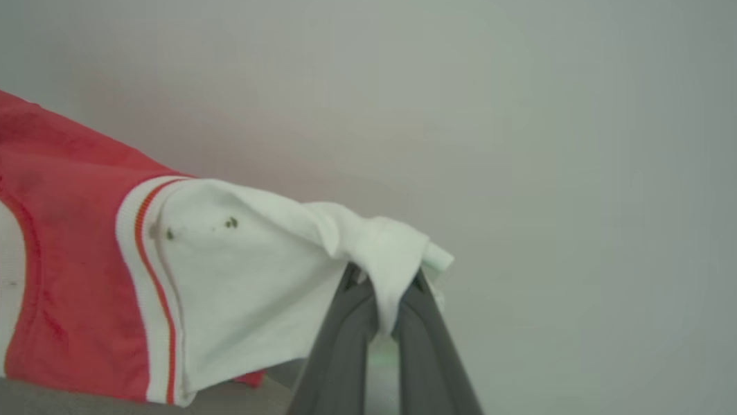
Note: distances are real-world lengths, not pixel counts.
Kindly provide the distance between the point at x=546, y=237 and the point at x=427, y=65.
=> About 0.160 m apart.
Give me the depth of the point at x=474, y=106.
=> That's 0.234 m.
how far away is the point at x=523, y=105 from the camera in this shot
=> The point at x=523, y=105 sits about 0.223 m away.
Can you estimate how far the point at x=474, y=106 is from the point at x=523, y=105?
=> My estimate is 0.031 m.
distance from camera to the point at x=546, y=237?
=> 0.265 m.
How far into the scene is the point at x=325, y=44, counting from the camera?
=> It's 0.246 m away.
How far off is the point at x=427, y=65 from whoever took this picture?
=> It's 0.231 m away.
